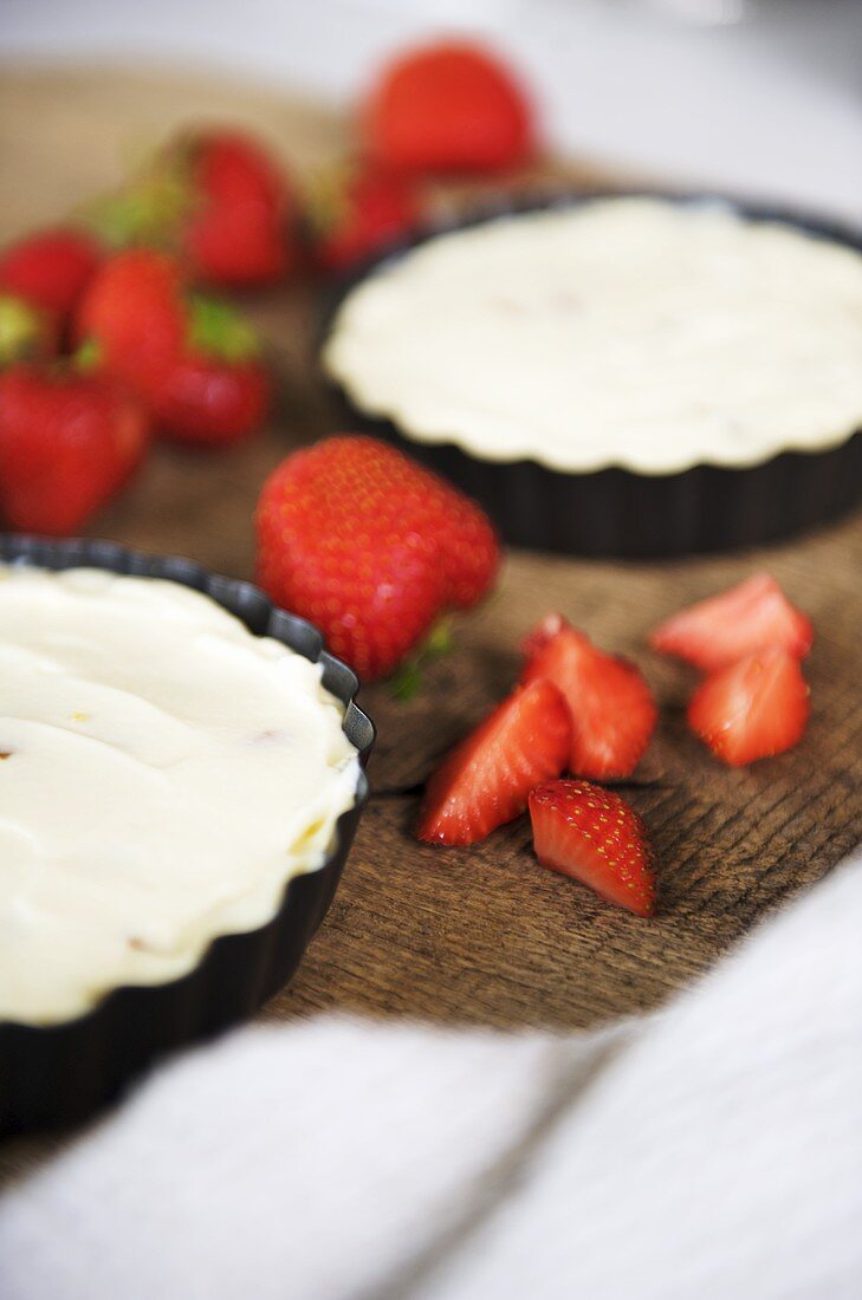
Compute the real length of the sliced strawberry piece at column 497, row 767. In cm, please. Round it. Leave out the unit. 3
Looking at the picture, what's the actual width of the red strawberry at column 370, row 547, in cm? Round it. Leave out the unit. 4
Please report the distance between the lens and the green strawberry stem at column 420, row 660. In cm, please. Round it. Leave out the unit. 38
